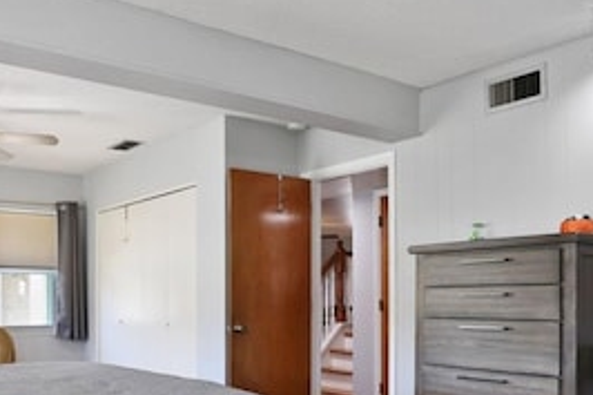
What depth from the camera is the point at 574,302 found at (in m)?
3.05

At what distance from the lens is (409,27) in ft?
11.1

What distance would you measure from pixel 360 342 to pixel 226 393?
157 inches

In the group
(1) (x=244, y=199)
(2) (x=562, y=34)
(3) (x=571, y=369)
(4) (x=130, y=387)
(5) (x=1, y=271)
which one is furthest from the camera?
(5) (x=1, y=271)

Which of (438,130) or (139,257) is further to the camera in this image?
(139,257)

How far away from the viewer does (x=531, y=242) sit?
323 centimetres

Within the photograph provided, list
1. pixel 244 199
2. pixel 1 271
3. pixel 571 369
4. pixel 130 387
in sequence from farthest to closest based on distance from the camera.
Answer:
pixel 1 271 > pixel 244 199 > pixel 571 369 > pixel 130 387

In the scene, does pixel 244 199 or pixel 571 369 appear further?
pixel 244 199

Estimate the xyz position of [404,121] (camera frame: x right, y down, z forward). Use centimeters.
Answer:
(64, -44, 419)

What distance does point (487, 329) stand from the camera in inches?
132

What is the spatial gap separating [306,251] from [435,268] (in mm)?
1543

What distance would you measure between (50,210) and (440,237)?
378cm

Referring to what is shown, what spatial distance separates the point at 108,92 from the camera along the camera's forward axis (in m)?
3.96

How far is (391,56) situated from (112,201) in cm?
306

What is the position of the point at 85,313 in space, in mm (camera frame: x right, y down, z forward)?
(-2083, 1139, 5894)

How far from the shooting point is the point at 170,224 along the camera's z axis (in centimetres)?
500

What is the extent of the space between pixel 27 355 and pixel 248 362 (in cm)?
253

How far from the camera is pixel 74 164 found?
577 cm

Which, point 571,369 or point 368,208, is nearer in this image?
point 571,369

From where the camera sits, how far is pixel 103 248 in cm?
583

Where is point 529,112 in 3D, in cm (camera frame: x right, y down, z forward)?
(125, -43, 381)

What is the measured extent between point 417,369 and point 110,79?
228 cm

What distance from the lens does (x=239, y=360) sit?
439 cm
